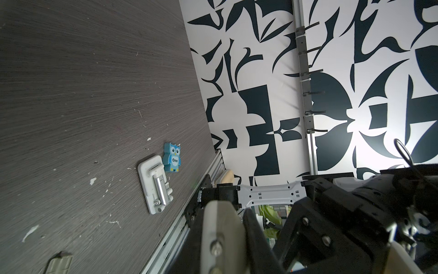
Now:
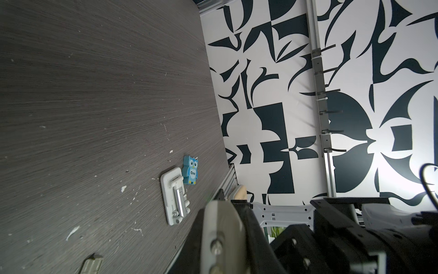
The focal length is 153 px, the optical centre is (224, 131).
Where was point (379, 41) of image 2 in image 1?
[361, 19]
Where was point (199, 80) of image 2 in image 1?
[178, 62]
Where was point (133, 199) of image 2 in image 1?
[106, 191]
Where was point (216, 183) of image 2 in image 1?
[202, 169]
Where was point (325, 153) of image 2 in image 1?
[308, 134]
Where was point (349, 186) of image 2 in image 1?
[329, 164]
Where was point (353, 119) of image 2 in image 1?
[334, 100]
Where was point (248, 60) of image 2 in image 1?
[231, 40]
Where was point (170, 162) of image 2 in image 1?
[148, 150]
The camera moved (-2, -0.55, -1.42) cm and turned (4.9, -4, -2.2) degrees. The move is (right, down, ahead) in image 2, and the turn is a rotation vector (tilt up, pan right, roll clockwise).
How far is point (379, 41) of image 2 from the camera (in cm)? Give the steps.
Same point in image 1: (361, 19)
Lens distortion: small, but non-square pixels can throw off triangulation
Estimated depth ≈ 56.0 cm
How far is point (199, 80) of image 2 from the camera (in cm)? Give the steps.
Same point in image 1: (178, 62)
Lens distortion: small, but non-square pixels can throw off triangulation
Estimated depth ≈ 58.6 cm
